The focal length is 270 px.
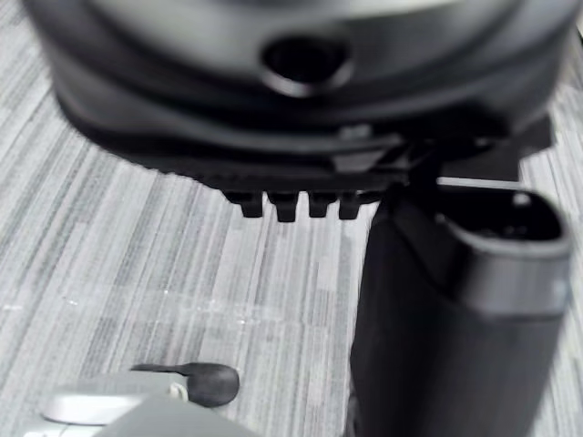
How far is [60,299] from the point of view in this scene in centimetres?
49.7

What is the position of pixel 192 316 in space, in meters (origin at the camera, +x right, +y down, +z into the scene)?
(-0.220, 0.157, 0.539)

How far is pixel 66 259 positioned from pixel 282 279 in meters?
0.42

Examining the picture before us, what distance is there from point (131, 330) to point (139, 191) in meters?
0.28

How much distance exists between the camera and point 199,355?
52.4cm

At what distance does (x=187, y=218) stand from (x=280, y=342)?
1.091 feet

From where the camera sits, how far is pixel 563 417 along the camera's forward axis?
681 mm

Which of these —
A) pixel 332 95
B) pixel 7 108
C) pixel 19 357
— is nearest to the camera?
pixel 332 95

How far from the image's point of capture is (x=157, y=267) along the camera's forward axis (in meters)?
0.55

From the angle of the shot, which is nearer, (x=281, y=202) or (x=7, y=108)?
(x=281, y=202)

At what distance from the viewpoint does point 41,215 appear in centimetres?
52.7

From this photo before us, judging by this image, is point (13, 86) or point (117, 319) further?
point (13, 86)

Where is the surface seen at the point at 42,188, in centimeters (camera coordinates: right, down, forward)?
(-52.5, -10.0, 54.0)

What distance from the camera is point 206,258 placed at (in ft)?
1.89

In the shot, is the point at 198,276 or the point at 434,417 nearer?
the point at 434,417

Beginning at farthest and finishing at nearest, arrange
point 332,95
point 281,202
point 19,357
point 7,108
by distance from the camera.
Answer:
point 7,108
point 19,357
point 281,202
point 332,95

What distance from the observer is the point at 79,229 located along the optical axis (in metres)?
0.54

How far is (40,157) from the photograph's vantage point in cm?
55.4

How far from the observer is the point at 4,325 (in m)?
0.47

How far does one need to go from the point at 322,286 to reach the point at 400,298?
1.866 ft

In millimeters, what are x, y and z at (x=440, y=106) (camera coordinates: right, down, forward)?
(22, -21, 44)

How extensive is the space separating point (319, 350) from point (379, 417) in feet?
1.80

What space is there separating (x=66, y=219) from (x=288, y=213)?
2.057 ft
